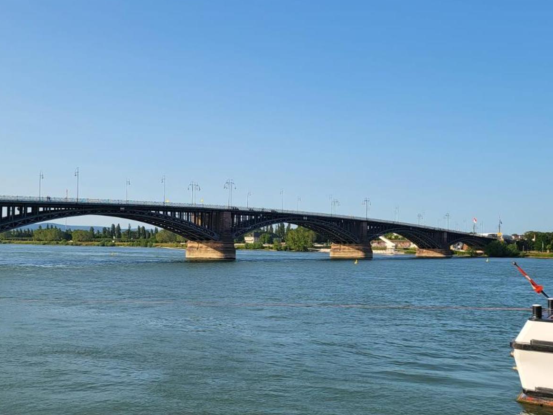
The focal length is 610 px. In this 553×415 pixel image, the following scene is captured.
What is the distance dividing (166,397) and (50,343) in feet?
39.3

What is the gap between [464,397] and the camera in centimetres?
2010

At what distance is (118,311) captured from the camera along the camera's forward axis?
41975mm

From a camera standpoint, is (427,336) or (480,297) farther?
(480,297)

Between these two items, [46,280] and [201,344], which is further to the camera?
[46,280]

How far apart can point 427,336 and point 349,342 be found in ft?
16.5

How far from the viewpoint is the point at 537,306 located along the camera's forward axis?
18.7m

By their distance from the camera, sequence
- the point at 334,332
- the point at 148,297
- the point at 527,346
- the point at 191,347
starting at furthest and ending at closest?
the point at 148,297 > the point at 334,332 > the point at 191,347 > the point at 527,346

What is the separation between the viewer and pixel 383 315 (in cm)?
4203

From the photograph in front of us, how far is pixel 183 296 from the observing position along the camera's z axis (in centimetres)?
5370

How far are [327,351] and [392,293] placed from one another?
33.9 metres

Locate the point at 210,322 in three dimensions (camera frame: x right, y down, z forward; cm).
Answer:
(-411, 712, 3727)

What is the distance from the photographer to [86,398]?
18575 mm

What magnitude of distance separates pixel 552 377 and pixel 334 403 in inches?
250

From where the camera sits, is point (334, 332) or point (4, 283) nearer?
point (334, 332)

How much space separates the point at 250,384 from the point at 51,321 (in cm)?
1950

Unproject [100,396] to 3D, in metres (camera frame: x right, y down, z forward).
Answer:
(-5.54, 5.96, 18.89)

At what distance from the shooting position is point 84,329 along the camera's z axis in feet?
109

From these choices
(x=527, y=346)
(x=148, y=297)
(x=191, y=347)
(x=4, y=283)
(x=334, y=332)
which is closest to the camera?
(x=527, y=346)

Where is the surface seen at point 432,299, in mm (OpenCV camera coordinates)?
(13686, 8212, 54272)

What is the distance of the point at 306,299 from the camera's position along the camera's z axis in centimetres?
5312

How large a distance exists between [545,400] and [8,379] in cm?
1756

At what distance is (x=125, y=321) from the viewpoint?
121 ft
